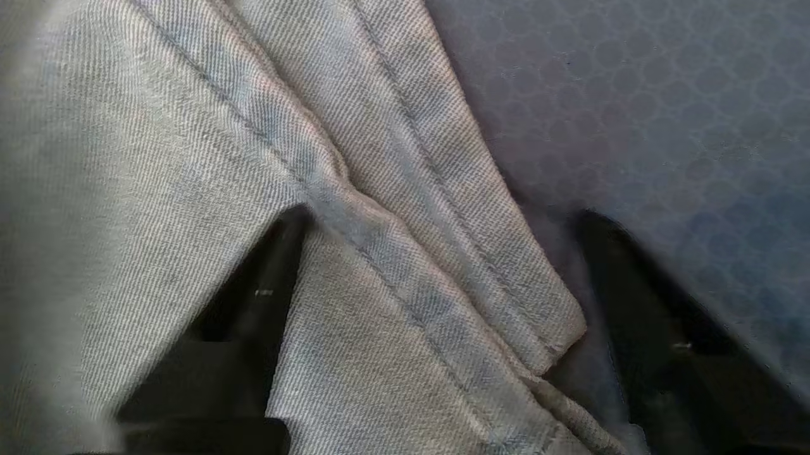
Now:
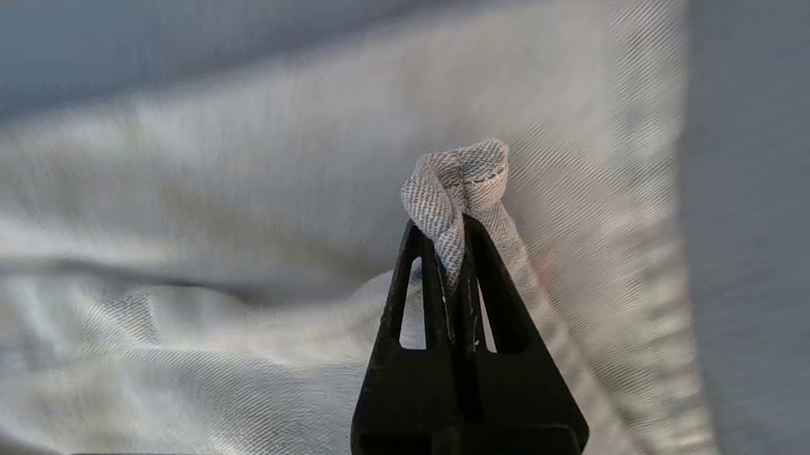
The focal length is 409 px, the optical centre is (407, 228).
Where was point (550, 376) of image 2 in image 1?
on the gripper
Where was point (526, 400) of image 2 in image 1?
on the gripper
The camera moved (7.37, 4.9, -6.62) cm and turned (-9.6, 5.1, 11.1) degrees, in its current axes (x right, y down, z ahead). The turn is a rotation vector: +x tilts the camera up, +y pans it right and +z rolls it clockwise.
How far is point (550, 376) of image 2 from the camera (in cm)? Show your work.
In image 1: it moves with the camera, so can't triangulate
Depth by eye: about 7.7 cm
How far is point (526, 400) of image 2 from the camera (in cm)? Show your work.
In image 1: it moves with the camera, so can't triangulate
Depth by eye: about 7.2 cm
